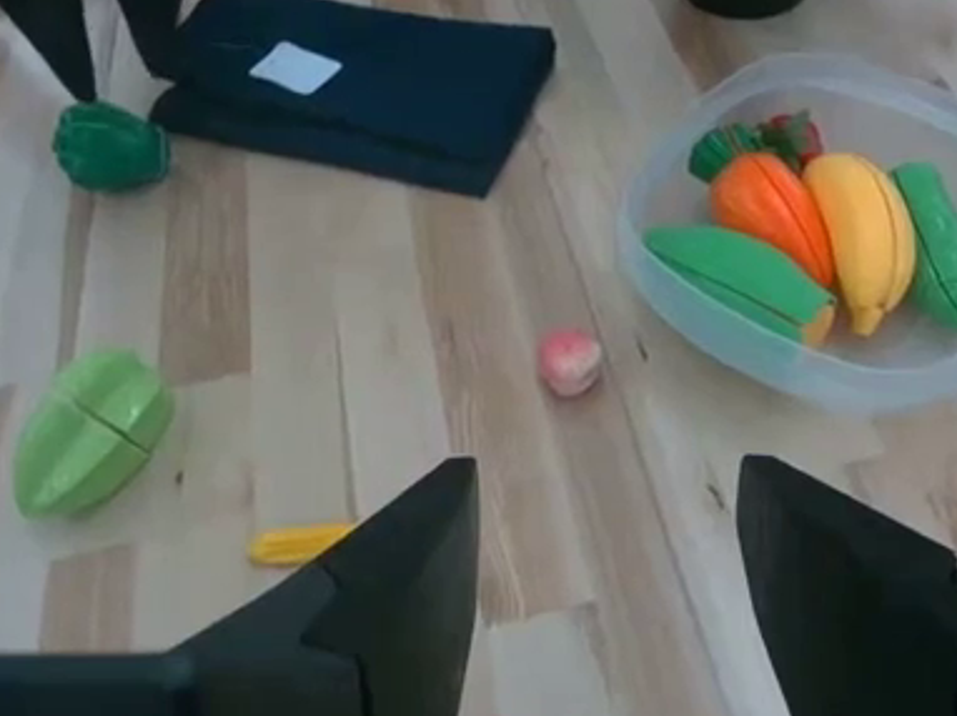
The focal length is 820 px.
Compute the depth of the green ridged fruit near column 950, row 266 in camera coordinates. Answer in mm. 343 millimeters
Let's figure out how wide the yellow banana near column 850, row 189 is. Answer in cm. 3.5 centimeters
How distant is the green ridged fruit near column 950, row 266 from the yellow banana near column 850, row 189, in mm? 54 millimeters
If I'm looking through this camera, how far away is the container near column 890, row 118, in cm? 39.4 centimeters
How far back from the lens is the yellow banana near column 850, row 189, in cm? 36.1 centimeters
